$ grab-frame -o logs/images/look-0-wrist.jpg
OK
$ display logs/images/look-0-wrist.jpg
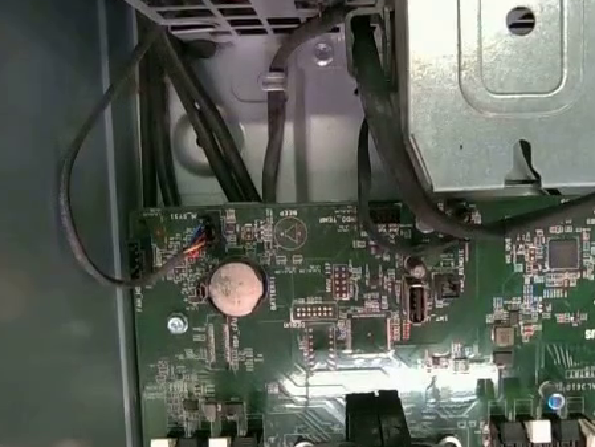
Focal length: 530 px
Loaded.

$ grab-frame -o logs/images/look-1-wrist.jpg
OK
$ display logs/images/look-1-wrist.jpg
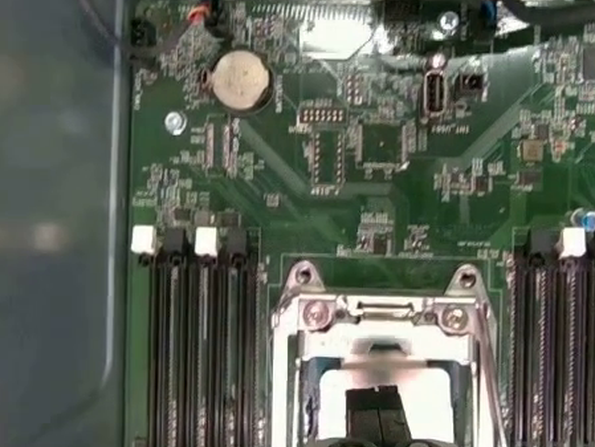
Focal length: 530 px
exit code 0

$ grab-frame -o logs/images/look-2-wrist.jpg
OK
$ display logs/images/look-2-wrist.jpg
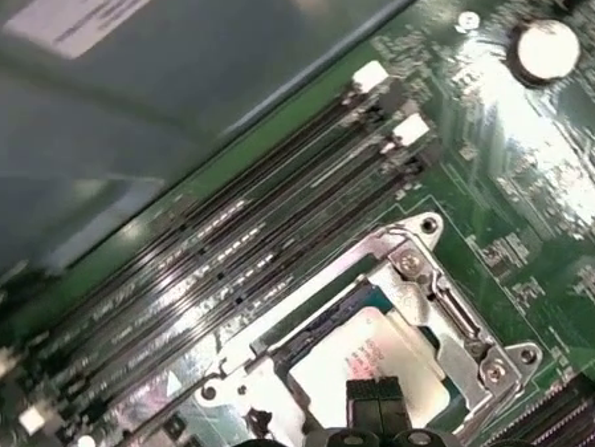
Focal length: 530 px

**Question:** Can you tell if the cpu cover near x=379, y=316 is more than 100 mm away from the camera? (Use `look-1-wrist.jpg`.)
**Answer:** yes

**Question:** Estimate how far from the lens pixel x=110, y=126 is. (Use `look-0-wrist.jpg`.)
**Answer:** Roughly 190 mm from the viewpoint.

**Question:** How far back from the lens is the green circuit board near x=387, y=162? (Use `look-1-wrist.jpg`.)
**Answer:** Depth: 179 mm.

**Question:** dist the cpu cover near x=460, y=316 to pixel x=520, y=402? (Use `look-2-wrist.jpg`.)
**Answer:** Best guess: 38 mm.

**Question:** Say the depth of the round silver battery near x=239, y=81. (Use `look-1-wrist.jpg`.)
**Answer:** Depth: 178 mm.

